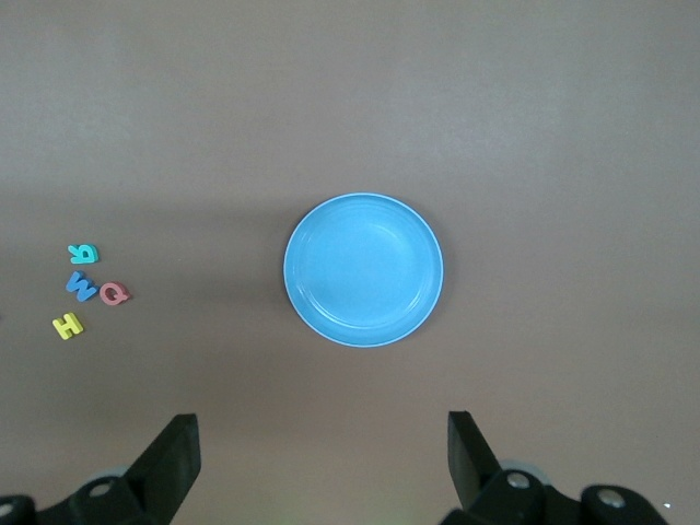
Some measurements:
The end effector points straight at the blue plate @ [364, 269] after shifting 3.0 cm right and 0.9 cm up.
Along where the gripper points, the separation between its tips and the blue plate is 38.3 cm.
